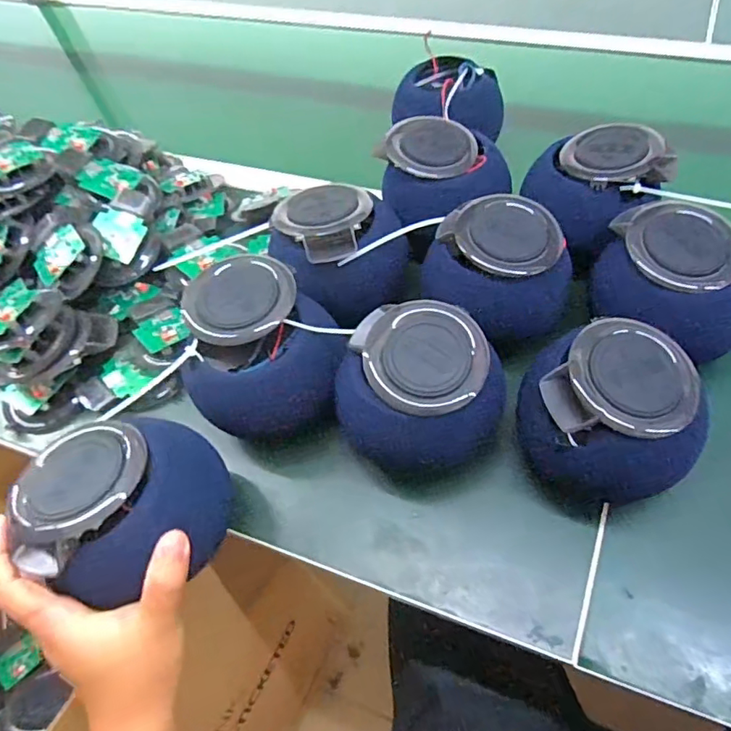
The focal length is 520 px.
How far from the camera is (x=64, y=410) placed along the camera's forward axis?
1.790ft

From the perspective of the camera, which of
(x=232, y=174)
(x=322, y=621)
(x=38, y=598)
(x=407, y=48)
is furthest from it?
(x=322, y=621)

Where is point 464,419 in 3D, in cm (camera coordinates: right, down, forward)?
(8.6, 4.7, 43.5)

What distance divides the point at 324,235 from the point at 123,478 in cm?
25.3

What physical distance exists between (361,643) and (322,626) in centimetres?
8.5

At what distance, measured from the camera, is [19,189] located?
2.094 feet

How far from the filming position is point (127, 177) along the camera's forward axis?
0.659 m

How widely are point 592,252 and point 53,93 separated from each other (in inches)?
49.56

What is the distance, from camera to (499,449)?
42.7 cm

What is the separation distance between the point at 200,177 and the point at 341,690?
0.935m

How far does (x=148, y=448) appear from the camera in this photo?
38.2 cm

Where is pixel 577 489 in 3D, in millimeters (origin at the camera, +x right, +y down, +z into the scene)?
(171, 100, 399)

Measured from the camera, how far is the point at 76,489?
366 mm

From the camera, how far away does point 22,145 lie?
0.650 m

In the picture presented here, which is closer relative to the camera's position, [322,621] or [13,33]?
[322,621]

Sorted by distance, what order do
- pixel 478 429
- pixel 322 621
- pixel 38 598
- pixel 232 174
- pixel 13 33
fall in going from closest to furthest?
pixel 38 598 → pixel 478 429 → pixel 232 174 → pixel 322 621 → pixel 13 33

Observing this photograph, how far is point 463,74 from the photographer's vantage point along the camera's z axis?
2.032ft

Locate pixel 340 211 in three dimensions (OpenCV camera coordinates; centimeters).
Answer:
(-1.9, -13.7, 48.6)

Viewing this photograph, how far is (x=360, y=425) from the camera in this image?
43.3 centimetres

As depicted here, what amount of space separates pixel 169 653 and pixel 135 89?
120.2 cm

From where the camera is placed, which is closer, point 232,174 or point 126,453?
point 126,453

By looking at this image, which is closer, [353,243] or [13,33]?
[353,243]

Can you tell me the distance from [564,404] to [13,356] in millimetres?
504
